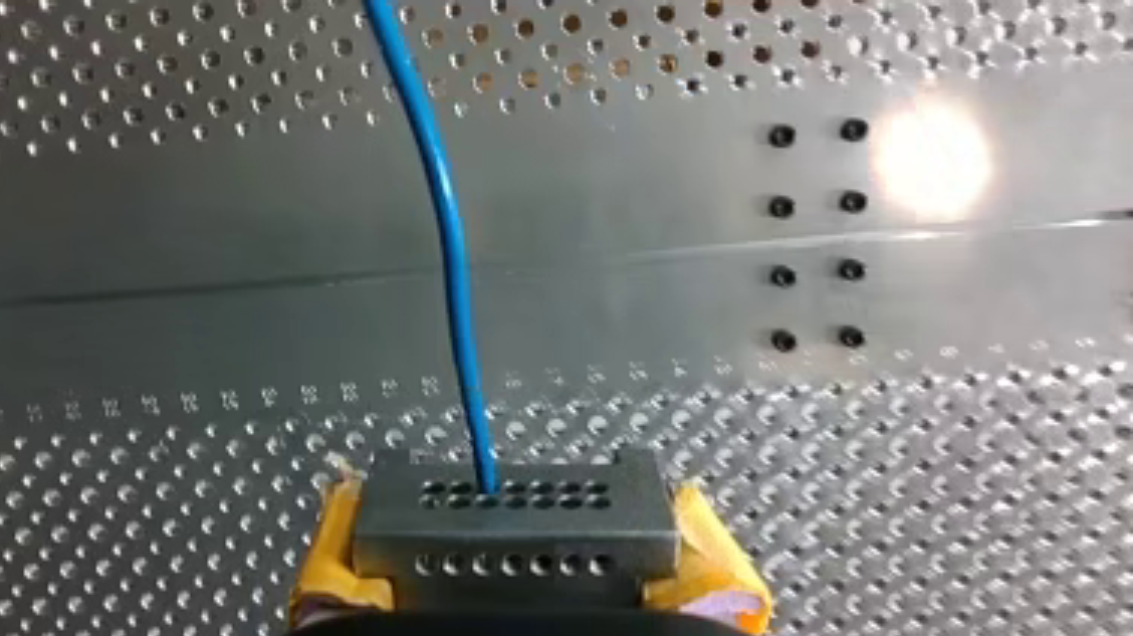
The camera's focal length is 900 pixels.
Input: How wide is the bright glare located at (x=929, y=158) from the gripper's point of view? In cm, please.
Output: 5.5 centimetres
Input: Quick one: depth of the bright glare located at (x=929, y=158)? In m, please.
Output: 0.395 metres
